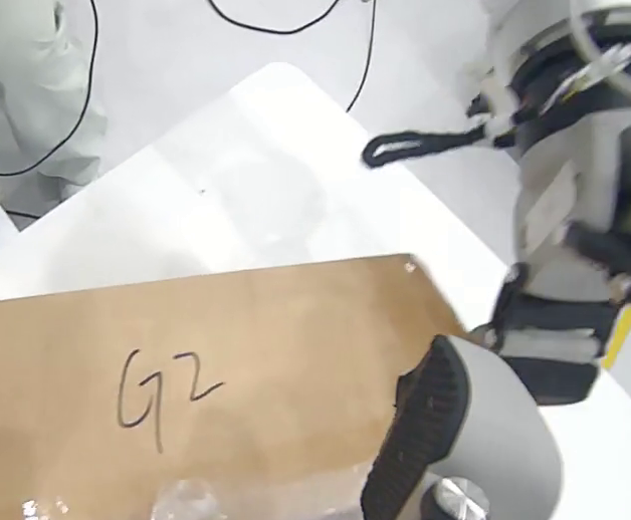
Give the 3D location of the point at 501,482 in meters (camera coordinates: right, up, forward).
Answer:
(0.032, -0.038, 0.084)

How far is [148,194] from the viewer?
41.3 cm

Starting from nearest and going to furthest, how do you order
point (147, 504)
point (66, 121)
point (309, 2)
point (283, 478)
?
1. point (147, 504)
2. point (283, 478)
3. point (66, 121)
4. point (309, 2)

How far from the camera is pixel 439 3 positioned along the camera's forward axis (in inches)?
75.38

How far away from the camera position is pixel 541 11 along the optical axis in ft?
0.71

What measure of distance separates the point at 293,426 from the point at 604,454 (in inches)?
17.13

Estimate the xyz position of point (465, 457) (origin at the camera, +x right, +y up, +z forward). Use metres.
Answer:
(0.025, -0.034, 0.084)

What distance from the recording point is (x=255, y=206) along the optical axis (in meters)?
0.45

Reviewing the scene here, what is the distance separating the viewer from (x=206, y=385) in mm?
193

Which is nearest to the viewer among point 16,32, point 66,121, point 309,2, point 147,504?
point 147,504

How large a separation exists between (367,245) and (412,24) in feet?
4.98

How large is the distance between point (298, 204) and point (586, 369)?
0.29m

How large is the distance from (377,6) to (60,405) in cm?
181.5

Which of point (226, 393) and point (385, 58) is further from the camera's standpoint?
point (385, 58)

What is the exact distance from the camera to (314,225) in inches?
18.49

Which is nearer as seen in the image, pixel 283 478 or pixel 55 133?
pixel 283 478

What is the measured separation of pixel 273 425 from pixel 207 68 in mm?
1257

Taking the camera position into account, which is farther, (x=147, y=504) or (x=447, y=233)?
(x=447, y=233)

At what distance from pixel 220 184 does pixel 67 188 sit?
0.64 metres

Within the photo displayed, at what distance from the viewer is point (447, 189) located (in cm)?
151.9

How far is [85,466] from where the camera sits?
0.16m

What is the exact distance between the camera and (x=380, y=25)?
1.70m

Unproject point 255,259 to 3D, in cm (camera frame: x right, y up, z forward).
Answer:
(-5.6, 0.0, 42.7)
